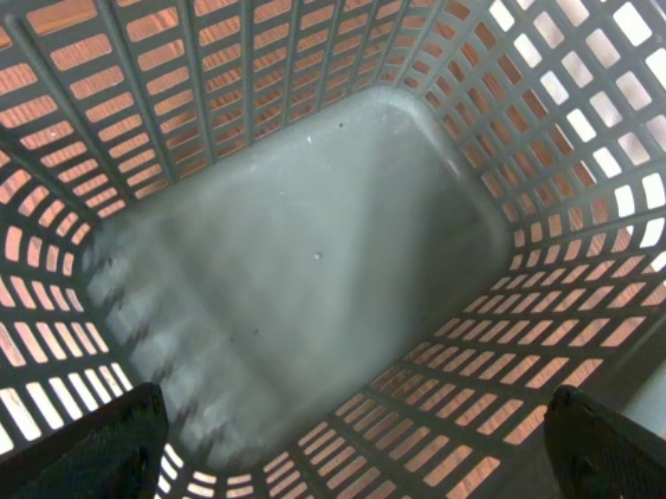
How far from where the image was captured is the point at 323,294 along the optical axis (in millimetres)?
410

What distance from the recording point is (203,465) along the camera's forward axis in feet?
1.202

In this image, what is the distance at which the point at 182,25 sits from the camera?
0.240 metres

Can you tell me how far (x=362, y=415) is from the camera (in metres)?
0.343

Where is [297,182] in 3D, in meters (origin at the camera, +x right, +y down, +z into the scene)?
(-0.033, -0.063, 0.426)

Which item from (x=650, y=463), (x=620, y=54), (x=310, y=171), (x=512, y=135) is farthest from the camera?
(x=310, y=171)

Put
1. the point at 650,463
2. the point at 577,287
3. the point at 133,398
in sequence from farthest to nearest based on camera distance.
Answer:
the point at 577,287 → the point at 133,398 → the point at 650,463

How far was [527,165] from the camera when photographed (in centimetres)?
39.0

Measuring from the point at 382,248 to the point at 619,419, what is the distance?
14.06 inches

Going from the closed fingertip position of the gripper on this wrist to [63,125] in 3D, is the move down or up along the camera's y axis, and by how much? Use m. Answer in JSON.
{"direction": "up", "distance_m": 0.102}

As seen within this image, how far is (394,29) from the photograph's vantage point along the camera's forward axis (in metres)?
0.366

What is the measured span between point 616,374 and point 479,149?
11.30 inches

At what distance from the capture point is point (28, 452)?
6.6 centimetres

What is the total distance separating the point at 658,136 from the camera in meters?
0.286

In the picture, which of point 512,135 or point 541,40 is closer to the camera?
point 541,40

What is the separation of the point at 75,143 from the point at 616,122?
1.158 ft

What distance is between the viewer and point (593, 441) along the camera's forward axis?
0.075 m

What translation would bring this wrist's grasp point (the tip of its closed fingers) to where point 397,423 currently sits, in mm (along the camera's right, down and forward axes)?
(39, 81, 200)

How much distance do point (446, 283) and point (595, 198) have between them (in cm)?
15.1

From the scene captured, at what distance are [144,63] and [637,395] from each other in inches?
11.12

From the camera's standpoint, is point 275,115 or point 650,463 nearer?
point 650,463

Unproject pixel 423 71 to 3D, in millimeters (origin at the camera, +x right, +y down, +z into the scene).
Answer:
(87, -169, 423)

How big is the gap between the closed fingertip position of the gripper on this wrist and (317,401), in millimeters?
311

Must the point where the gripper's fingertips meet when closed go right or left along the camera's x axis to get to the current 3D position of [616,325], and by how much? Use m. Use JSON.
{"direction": "right", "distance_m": 0.153}

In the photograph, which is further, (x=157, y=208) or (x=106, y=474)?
(x=157, y=208)

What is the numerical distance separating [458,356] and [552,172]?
0.176 meters

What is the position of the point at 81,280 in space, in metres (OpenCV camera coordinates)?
(-0.199, 0.025, 0.364)
